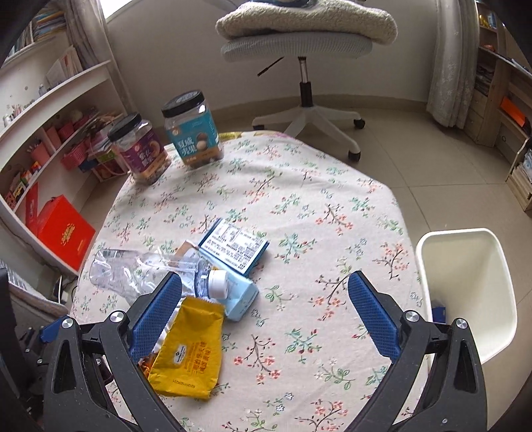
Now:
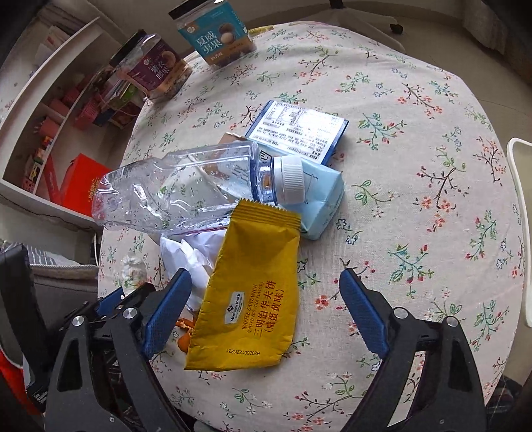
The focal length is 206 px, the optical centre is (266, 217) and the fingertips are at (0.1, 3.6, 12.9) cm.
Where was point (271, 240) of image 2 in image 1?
[204, 318]
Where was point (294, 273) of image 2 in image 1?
[218, 339]
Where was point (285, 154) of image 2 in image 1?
[220, 266]
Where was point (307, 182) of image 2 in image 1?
[230, 286]
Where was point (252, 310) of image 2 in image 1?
[191, 358]
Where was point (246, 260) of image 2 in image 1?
[188, 327]
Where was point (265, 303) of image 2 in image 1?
[199, 355]
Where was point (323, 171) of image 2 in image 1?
[241, 281]
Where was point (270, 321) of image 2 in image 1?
[202, 367]
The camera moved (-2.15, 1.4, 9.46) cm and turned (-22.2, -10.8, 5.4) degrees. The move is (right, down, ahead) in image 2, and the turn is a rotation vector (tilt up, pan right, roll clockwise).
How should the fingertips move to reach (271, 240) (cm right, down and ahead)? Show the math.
In image 1: (204, 318)
Lens distortion: too large to triangulate
Estimated depth ≈ 12.1 cm
Right of the camera = (x - centre x) × depth / focal length = (271 - 266) × 12.1 / 206 = 0.3 cm
Down from the camera = (y - centre y) × depth / focal length = (240 - 217) × 12.1 / 206 = 1.4 cm
Offset = (right, down, depth) - fingertips = (0.3, 1.4, 12.1) - (0.1, 3.6, 12.9) = (0.2, -2.2, -0.8) cm
Between the fingers? no
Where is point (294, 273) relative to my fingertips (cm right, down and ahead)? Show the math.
In image 1: (218, 339)
Lens distortion: too large to triangulate
Estimated depth ≈ 13.6 cm
Right of the camera = (x - centre x) × depth / focal length = (294 - 266) × 13.6 / 206 = 1.8 cm
Down from the camera = (y - centre y) × depth / focal length = (273 - 217) × 13.6 / 206 = 3.7 cm
Offset = (right, down, depth) - fingertips = (1.8, 3.7, 13.6) - (0.1, 3.6, 12.9) = (1.7, 0.1, 0.7) cm
Between the fingers? maybe
